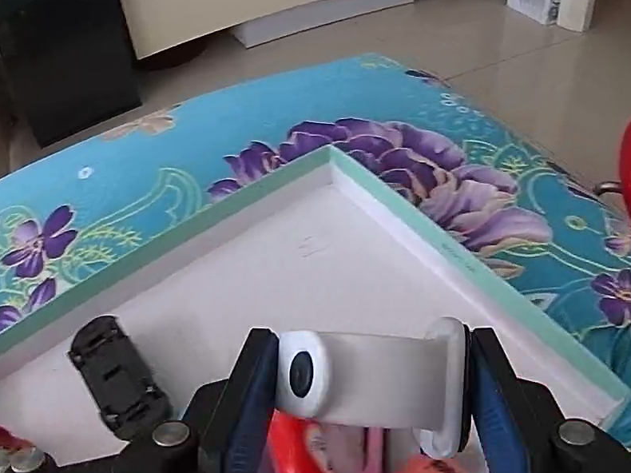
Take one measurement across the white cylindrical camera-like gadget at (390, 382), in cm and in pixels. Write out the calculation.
Real span ≈ 4.1 cm
Edge pixels: (276, 382), (464, 382)
Span in pixels = 464 - 276 = 188 px
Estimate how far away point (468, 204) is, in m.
0.314
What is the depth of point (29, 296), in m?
0.271
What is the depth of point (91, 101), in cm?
112.7
